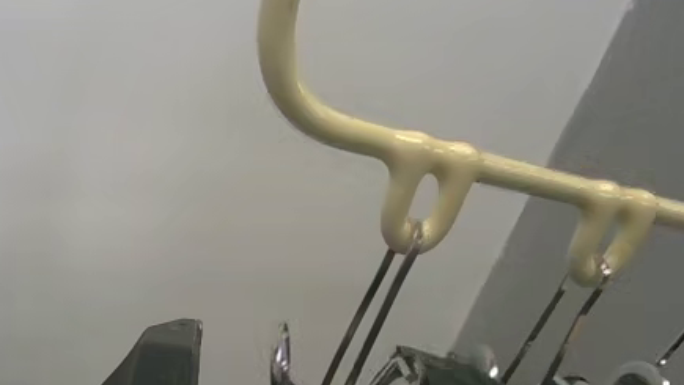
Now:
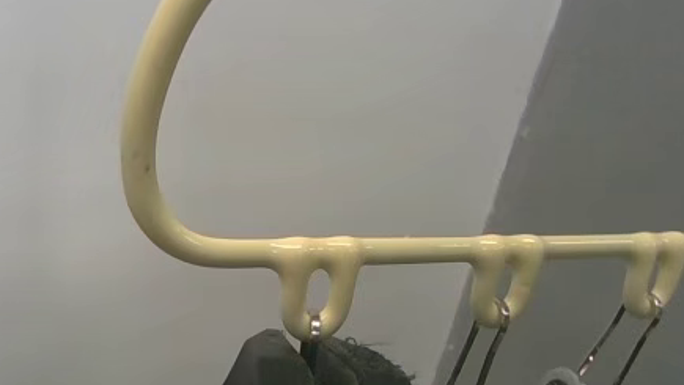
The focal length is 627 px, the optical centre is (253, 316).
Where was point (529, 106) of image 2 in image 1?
[549, 157]
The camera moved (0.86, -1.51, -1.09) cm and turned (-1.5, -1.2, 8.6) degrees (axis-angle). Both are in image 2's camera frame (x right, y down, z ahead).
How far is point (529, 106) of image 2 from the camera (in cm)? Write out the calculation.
Match in image 1: (549, 157)
Lens distortion: small
Corrected for the turn = (549, 157) rotated by (1.5, 1.2, -8.6) degrees = (539, 93)
Shift in y = 93 - 106 = -13 px
Pixels from centre = 93 - 316 = -223 px
Depth = (focal length * move down - pixels from centre * move ahead) / shift = (627 * (-1.51) - (-223) * (-1.09)) / (-13) = (-946.77 - 243.07) / (-13) = -1189.84 / (-13) = 91.5 cm
